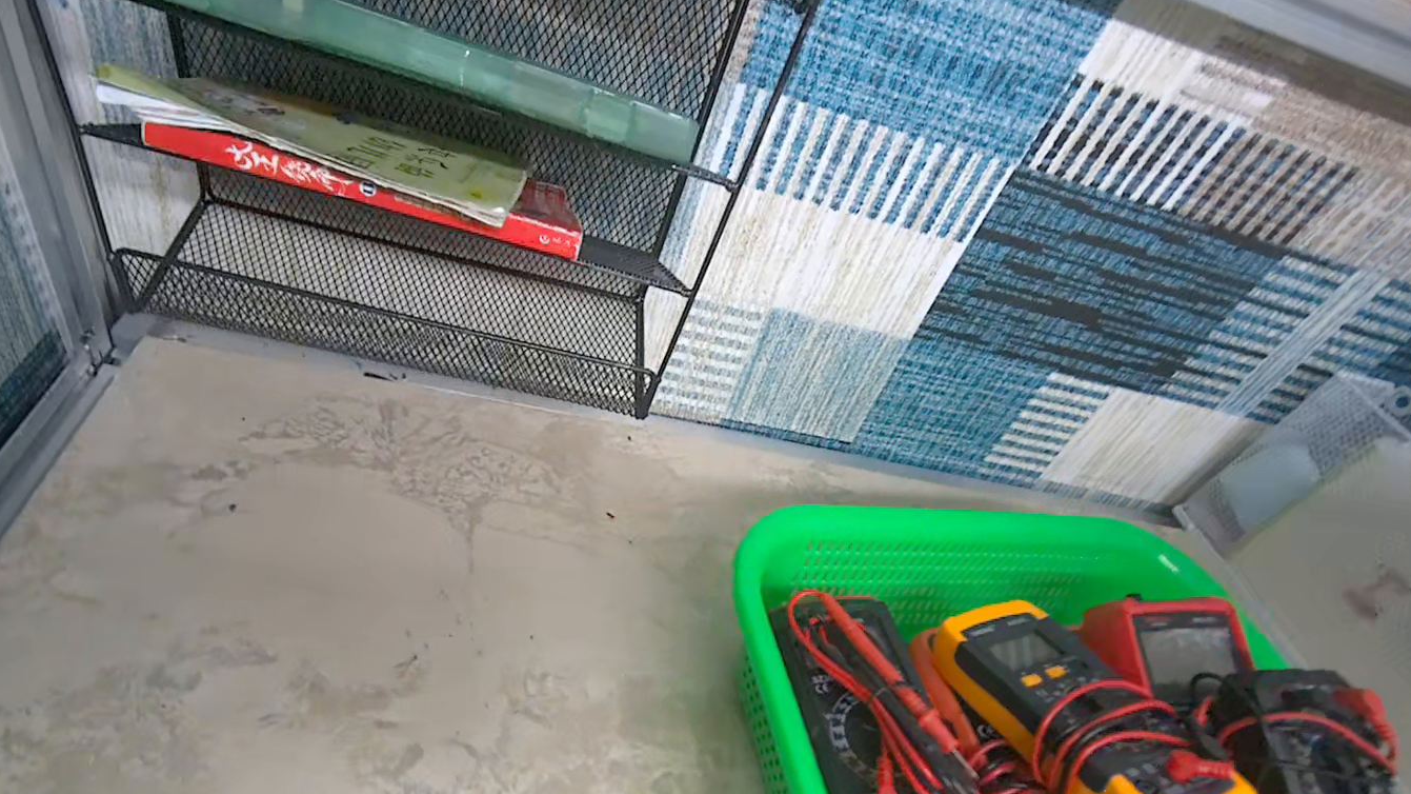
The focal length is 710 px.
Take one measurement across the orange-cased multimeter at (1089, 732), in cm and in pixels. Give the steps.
Physical span ≈ 6.8 cm
Opposite edges: (1043, 781), (1135, 685)
Span in pixels = √((1135 − 1043)² + (781 − 685)²) = 133 px
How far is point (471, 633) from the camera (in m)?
0.43
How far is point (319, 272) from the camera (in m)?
0.49
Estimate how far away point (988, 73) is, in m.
0.45
